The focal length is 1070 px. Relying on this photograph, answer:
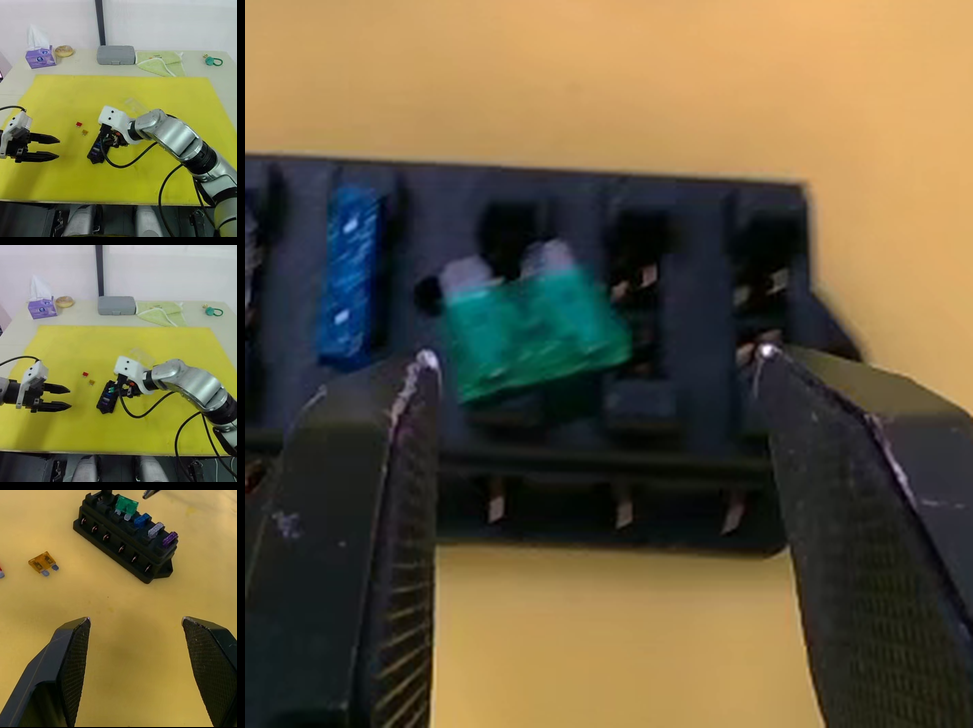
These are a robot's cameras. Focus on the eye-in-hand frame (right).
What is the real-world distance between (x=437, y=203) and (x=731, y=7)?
0.070m

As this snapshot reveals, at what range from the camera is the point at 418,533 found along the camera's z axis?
3.12 inches

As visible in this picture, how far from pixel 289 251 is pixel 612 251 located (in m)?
0.038

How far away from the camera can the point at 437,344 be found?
0.121 m

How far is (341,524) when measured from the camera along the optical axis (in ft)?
0.225

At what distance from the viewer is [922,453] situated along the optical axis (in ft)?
0.246

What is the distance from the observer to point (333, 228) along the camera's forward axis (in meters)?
0.119

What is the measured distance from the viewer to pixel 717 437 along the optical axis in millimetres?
125

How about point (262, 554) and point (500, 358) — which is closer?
point (262, 554)

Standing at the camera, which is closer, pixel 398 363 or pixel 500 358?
pixel 398 363

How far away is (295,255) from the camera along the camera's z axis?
0.399 ft

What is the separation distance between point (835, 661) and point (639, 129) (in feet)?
0.319

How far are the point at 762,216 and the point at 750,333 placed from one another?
0.045ft

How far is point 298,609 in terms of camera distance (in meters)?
0.063

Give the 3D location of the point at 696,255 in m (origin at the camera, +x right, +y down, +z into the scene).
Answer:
(0.010, -0.013, 0.128)

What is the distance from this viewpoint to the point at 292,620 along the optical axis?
6.2 centimetres

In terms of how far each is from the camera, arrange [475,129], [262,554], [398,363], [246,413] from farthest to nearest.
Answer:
[475,129] → [246,413] → [398,363] → [262,554]

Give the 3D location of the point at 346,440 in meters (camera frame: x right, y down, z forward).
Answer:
(-0.019, 0.005, 0.076)

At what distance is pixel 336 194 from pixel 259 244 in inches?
0.42

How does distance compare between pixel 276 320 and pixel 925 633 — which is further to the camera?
pixel 276 320

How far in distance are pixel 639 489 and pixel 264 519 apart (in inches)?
2.69

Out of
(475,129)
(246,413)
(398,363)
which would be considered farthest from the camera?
(475,129)

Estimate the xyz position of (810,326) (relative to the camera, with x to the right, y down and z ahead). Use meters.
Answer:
(0.024, -0.005, 0.129)
